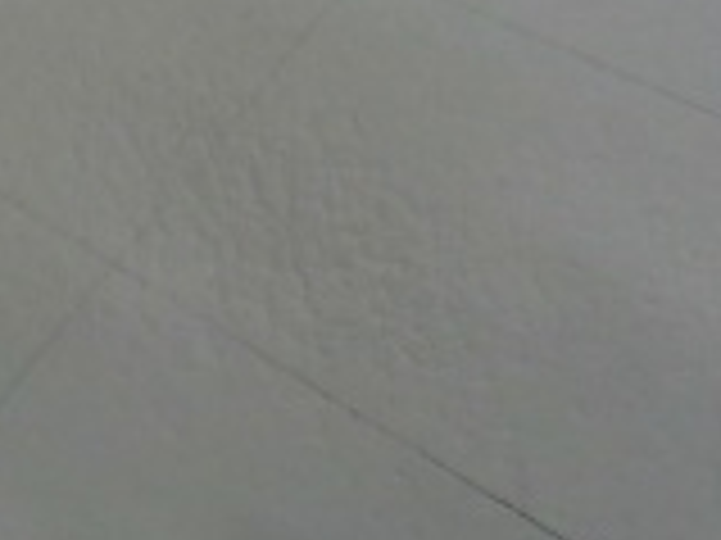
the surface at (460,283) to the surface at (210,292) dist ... 1.9 in
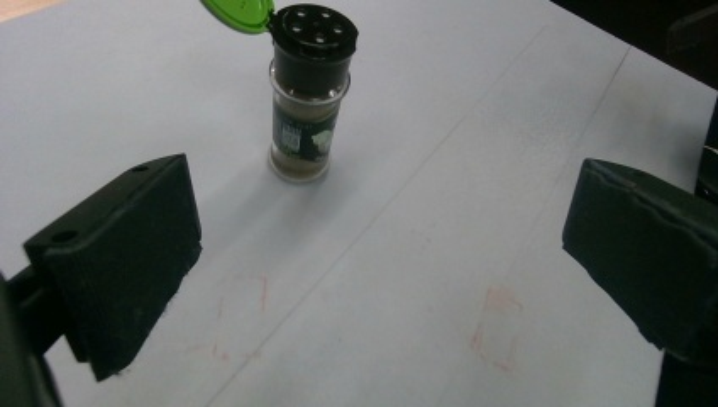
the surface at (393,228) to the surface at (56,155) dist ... 8.4 in
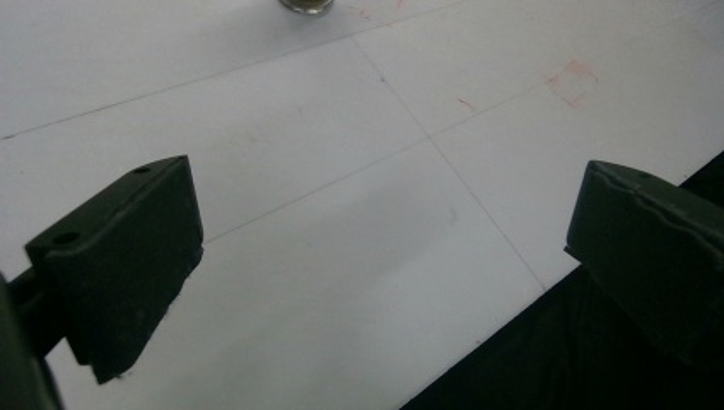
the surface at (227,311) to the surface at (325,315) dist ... 1.6 in
